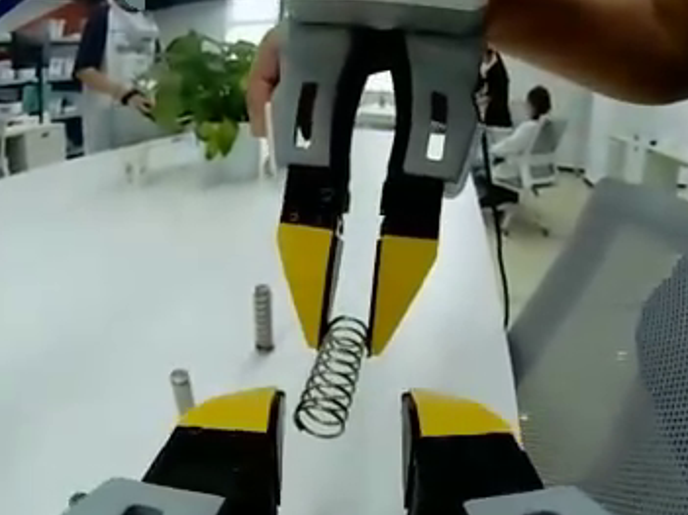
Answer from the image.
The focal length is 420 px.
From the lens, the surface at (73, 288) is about 38.9 centimeters away.
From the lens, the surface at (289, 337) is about 35.2 centimeters away.
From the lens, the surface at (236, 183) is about 85.8 centimeters away.
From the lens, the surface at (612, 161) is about 355.3 centimeters away.
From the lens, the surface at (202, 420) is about 8.9 centimeters away.
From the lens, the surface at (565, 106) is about 420.9 centimeters away.
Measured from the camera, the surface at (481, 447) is 8.0 centimeters away.
